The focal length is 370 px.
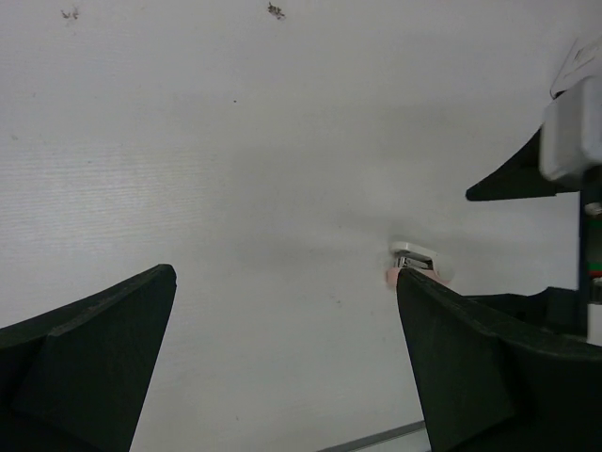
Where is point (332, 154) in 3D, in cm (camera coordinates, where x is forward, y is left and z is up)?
(37.7, -3.7, 7.9)

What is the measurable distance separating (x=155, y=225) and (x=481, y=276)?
33.5cm

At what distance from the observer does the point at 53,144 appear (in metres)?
0.303

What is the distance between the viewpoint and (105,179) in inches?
12.18

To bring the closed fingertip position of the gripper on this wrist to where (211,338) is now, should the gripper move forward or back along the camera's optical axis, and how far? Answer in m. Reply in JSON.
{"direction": "forward", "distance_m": 0.157}

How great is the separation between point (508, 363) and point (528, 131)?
49.6cm

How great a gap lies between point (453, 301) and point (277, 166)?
27.4 centimetres

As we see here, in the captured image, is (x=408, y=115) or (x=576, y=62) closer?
(x=408, y=115)

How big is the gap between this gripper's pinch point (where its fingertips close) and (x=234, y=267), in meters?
0.182

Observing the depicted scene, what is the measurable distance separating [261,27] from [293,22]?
0.130ft

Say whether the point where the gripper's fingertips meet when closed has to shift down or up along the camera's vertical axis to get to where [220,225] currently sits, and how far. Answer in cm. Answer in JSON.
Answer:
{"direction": "up", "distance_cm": 2.3}

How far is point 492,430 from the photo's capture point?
7.7 centimetres

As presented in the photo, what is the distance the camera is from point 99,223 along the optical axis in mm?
300

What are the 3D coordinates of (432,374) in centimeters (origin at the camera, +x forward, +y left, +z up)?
(11.1, -4.1, -4.3)

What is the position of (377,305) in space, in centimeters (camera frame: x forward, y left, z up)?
(35.5, -7.8, -7.1)

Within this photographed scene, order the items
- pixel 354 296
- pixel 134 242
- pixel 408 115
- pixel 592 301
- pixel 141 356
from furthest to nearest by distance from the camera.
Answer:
pixel 408 115 → pixel 354 296 → pixel 134 242 → pixel 592 301 → pixel 141 356

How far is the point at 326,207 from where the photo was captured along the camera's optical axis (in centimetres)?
36.2

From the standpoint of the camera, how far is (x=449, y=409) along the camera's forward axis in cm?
9.9

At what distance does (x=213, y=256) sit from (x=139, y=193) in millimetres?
83

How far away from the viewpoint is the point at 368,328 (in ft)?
1.141

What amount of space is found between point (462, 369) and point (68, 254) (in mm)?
299

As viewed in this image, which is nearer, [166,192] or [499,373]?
[499,373]

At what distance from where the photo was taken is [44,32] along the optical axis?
321mm

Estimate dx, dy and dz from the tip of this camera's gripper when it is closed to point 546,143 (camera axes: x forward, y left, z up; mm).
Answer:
(22, -123, 59)

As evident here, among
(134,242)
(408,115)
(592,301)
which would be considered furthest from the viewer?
(408,115)

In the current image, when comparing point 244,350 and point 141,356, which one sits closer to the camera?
point 141,356

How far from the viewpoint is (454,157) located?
1.385 ft
